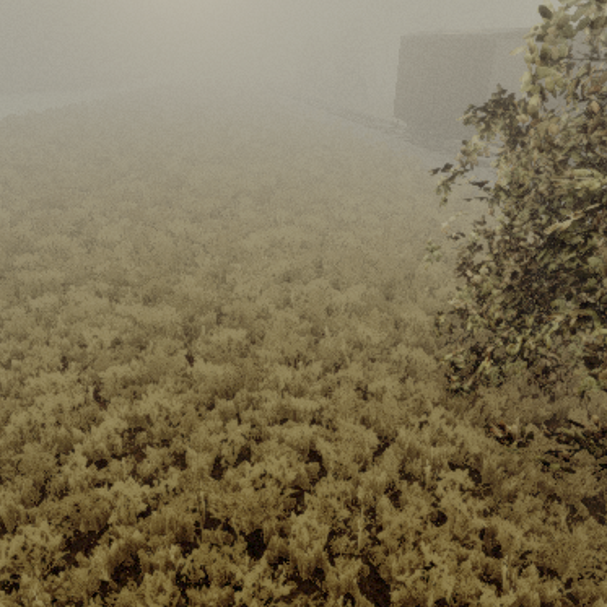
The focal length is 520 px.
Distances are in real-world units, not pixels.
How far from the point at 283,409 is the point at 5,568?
3.87 m

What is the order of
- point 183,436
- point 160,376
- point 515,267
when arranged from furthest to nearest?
1. point 160,376
2. point 183,436
3. point 515,267

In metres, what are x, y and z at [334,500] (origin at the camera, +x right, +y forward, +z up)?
(0.34, 5.57, -2.18)

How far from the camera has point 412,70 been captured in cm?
2542

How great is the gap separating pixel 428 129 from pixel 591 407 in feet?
67.2

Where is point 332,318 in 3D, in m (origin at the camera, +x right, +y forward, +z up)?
(0.55, 9.69, -0.30)

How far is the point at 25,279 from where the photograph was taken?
35.2 feet

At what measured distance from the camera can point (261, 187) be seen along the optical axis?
1844 centimetres

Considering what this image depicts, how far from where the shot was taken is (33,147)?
23.8 m

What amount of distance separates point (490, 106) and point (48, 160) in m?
18.6

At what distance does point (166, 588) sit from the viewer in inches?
179

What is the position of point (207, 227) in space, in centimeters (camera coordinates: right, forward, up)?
(-267, 1482, 208)

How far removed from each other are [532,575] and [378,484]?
190 centimetres

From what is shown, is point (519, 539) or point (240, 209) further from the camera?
point (240, 209)

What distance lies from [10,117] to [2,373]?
31199 millimetres

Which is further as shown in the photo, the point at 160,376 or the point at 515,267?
the point at 160,376

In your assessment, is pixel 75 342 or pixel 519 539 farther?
pixel 75 342

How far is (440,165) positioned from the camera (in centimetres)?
2314

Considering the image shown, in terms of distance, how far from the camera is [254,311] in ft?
31.9

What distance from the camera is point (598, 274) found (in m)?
4.97

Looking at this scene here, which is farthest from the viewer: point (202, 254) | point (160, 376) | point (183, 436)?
point (202, 254)

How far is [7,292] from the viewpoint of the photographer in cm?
1062
